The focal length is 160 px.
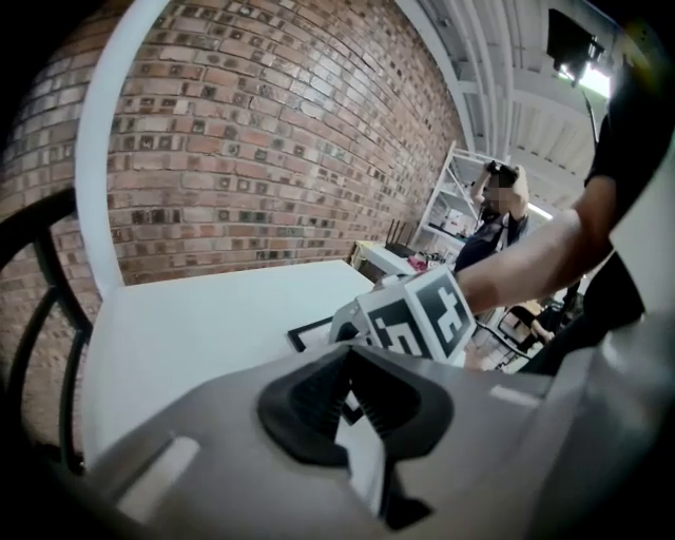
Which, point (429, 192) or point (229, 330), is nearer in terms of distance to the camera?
point (229, 330)

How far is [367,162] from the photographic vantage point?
0.818 metres

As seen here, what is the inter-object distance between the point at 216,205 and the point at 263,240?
248mm

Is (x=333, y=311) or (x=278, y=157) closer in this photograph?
(x=333, y=311)

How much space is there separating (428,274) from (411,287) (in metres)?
0.022

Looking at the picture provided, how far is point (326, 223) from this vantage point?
0.861 metres

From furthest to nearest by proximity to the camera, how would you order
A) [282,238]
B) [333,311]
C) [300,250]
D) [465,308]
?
1. [300,250]
2. [282,238]
3. [333,311]
4. [465,308]

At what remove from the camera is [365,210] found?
101.8cm

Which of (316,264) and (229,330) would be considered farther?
(316,264)

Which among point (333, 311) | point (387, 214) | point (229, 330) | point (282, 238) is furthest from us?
point (387, 214)

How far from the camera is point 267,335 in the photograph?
0.924ft

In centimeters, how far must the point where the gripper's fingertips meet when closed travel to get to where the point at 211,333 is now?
28.9

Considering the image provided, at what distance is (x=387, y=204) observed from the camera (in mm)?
1142

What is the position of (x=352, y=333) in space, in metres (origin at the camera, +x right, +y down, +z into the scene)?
(0.017, 0.091, 0.210)

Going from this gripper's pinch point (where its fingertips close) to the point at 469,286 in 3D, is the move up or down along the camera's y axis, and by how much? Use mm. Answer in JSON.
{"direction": "up", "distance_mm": 33}

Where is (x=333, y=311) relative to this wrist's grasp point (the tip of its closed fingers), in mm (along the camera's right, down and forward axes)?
(-26, 61, 298)

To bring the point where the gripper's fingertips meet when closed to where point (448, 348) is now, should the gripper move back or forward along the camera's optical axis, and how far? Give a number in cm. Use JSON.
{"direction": "back", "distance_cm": 2.2}

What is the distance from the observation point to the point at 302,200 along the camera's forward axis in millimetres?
697

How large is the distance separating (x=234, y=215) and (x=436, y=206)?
83.16 inches

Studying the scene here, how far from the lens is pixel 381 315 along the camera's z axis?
117 millimetres

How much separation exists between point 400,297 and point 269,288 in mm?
384

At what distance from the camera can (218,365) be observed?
197 mm

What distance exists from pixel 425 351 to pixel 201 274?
78.8 centimetres

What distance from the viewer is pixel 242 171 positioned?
1.543 ft

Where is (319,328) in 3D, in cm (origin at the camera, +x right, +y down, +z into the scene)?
(-4.8, 13.3, 33.6)

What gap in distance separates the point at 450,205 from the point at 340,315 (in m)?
2.433

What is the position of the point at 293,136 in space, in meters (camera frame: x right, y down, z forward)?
(-0.187, -0.525, 0.512)
